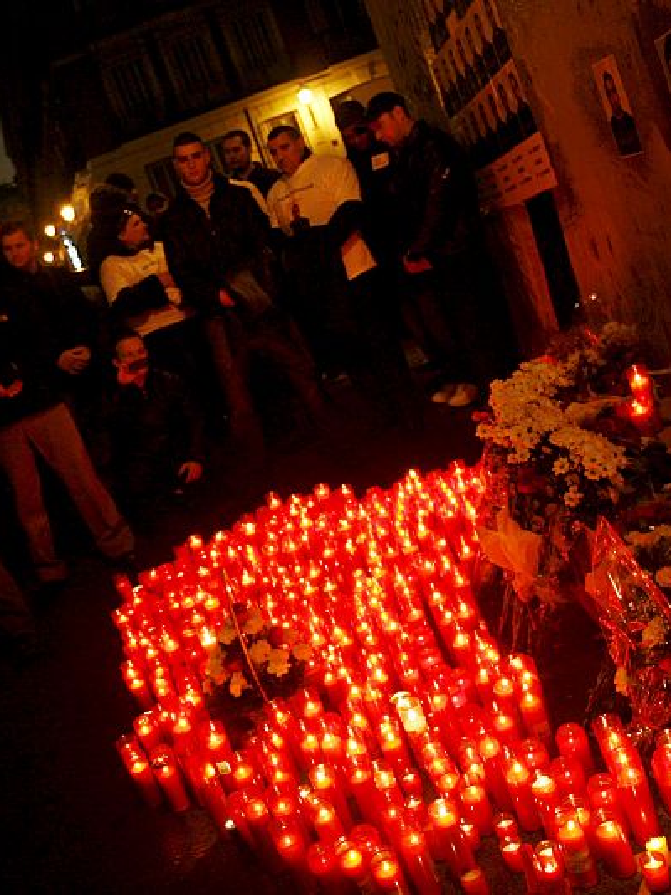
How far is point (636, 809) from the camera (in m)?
2.89
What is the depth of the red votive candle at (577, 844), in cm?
280.5
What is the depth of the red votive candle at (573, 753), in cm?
319.5
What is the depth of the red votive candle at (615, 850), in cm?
281.6
